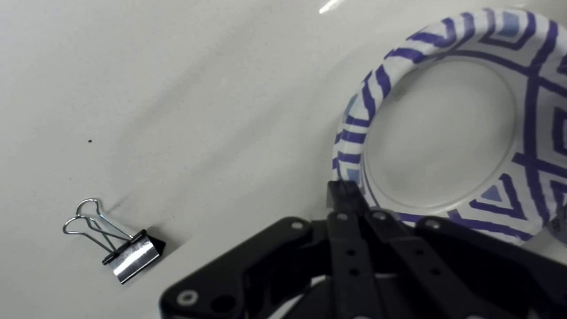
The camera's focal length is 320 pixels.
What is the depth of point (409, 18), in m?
0.19
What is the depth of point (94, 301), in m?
0.22
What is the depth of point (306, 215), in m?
0.23
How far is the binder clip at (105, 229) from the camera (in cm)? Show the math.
Real size ≈ 5.6 cm
Endpoints: (78, 205), (146, 266)
Size in pixels = √((146 - 78)² + (266 - 205)²) = 91 px
Depth = focal length × real size / size in pixels = 320 × 5.6 / 91 = 19.7 cm
